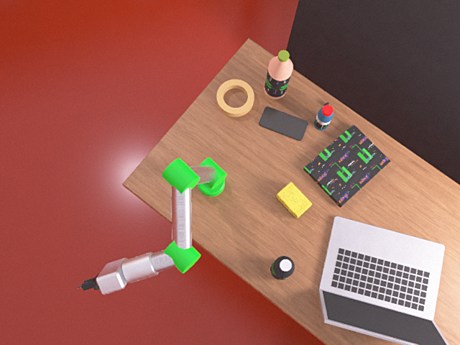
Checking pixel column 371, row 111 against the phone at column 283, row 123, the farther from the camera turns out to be pixel column 371, row 111.
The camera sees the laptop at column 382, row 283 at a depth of 1.48 meters.
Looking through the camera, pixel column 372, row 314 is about 1.39 meters away.
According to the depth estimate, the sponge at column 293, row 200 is 1.52 meters from the camera.
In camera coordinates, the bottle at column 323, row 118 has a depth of 1.54 meters.
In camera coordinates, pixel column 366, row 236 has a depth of 1.52 meters.
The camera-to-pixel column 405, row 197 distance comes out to 1.57 meters.
